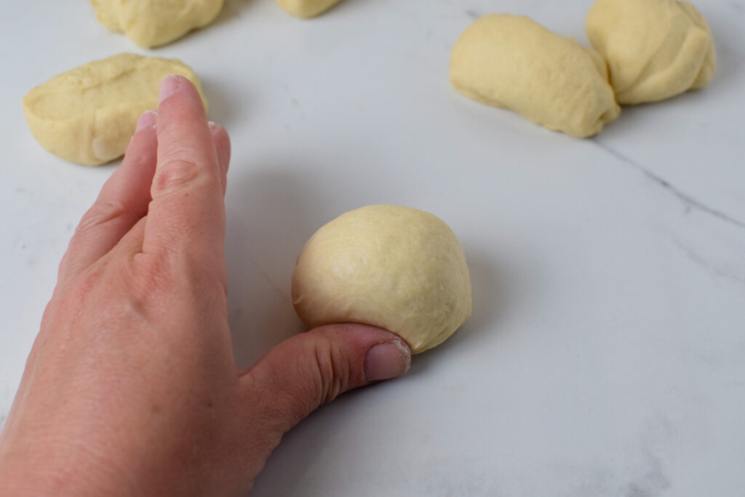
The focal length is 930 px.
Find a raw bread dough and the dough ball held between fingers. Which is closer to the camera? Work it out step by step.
Raw bread dough: at (98, 105), depth ≈ 37.4 cm
Dough ball held between fingers: at (384, 275), depth ≈ 30.7 cm
Depths: 30.7 < 37.4
Answer: dough ball held between fingers
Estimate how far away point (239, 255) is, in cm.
35.7
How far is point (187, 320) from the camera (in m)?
0.260
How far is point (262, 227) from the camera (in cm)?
36.6
